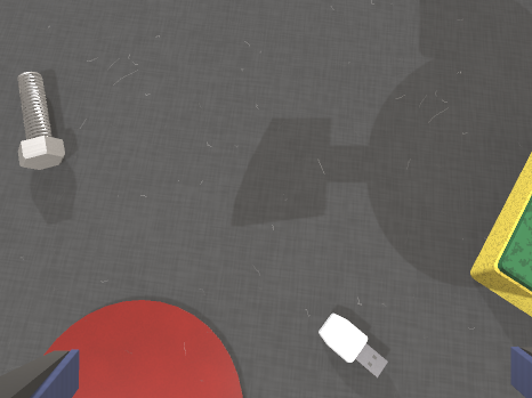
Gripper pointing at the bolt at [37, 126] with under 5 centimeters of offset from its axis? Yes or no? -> No
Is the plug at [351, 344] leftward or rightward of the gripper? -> Right
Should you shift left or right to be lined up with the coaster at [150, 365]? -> Left
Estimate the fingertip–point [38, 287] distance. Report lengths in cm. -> Approximately 15.2 centimeters
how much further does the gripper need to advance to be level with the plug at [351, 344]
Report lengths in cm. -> Approximately 8.9 centimeters
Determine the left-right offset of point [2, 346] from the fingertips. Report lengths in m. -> 0.119 meters to the left
